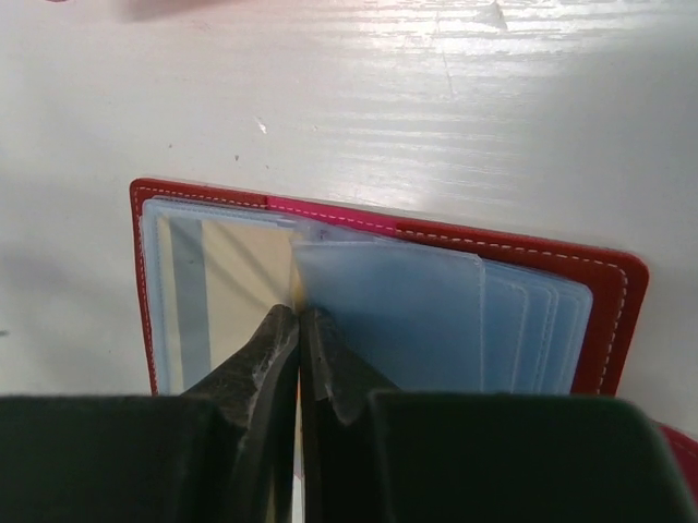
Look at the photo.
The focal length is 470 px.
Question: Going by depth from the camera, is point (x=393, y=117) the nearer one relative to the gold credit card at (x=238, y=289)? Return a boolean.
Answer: True

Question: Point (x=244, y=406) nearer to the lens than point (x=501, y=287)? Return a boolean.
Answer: True

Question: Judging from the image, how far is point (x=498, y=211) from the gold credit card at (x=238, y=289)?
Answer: About 3.4 in

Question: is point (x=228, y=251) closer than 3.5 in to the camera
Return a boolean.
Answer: False

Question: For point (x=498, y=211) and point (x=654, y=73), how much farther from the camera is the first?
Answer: About 0.8 in

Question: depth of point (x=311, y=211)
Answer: About 5.6 in

